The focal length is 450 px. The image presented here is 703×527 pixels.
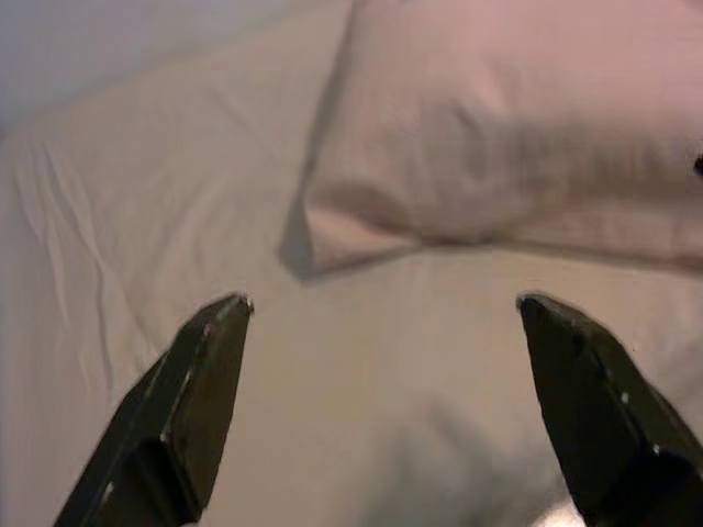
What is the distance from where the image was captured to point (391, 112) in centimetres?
40.0

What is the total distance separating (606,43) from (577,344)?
37.6 centimetres

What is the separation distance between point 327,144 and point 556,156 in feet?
0.666

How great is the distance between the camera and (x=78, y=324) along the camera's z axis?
48.5 centimetres

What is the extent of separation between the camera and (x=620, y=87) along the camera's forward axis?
0.345 meters

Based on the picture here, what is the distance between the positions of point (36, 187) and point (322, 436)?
58.1 centimetres

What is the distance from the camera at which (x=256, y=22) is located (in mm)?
870

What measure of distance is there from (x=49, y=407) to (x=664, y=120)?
58.6 centimetres

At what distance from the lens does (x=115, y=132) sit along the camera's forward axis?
0.736 metres

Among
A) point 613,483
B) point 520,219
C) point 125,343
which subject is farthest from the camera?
point 125,343

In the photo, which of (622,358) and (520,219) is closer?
(622,358)

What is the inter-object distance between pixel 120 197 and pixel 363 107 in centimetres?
38.8

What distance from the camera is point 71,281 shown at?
20.74 inches

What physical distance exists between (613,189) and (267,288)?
0.335 meters

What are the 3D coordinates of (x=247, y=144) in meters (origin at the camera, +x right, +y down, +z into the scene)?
(-0.151, -0.172, 0.636)

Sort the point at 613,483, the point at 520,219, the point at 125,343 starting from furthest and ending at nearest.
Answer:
the point at 125,343 → the point at 520,219 → the point at 613,483

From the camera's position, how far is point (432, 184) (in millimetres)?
406

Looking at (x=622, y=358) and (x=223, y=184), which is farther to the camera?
(x=223, y=184)

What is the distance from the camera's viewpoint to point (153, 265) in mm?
525

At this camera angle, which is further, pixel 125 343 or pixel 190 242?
pixel 190 242

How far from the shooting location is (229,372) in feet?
0.304

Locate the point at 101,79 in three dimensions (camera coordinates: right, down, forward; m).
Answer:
(-0.468, -0.345, 0.827)

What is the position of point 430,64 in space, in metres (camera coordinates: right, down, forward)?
(0.067, -0.179, 0.398)
